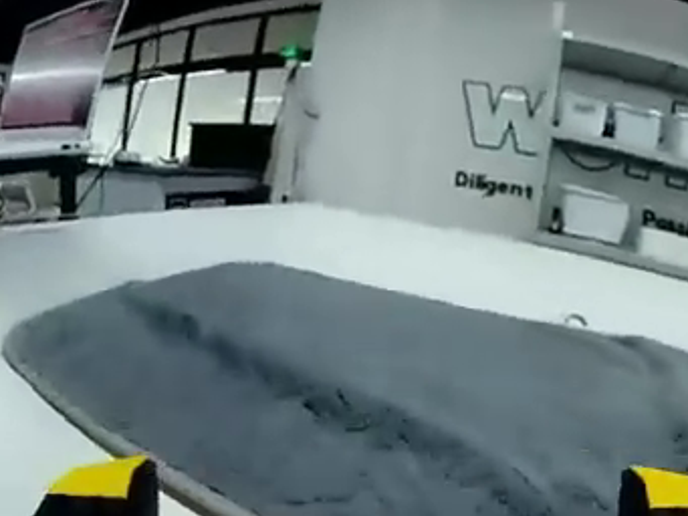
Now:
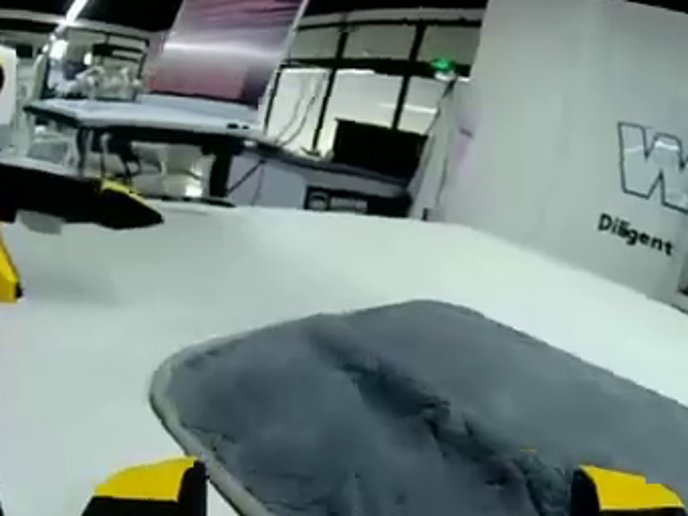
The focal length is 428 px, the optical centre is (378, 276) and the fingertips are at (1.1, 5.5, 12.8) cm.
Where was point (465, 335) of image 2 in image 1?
[257, 282]
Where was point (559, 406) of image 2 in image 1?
[338, 323]
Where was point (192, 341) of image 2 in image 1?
[25, 317]
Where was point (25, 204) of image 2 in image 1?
out of view
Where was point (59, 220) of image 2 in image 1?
out of view
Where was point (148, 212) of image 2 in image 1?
out of view
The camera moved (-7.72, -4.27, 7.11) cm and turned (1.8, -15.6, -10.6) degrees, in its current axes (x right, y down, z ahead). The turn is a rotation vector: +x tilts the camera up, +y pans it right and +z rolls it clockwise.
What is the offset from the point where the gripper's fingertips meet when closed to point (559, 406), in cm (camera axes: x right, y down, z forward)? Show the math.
Match in image 1: (338, 323)
Lens distortion: too large to triangulate
Depth ≈ 25.8 cm
Right of the camera ≈ 12.0 cm
Down from the camera ≈ 8.7 cm
From the fingertips = (right, down, depth) - fingertips = (12.0, 8.7, 25.8) - (1.1, 5.5, 12.8) = (10.9, 3.2, 13.0) cm
If I closed now, would that point be between the fingertips? no
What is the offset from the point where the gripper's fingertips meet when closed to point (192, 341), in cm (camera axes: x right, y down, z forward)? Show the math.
Match in image 1: (25, 317)
Lens distortion: too large to triangulate
Depth ≈ 23.8 cm
Right of the camera ≈ -11.2 cm
Down from the camera ≈ 3.9 cm
From the fingertips = (right, down, depth) - fingertips = (-11.2, 3.9, 23.8) - (1.1, 5.5, 12.8) = (-12.3, -1.6, 11.0) cm
If I closed now, would that point be between the fingertips? no
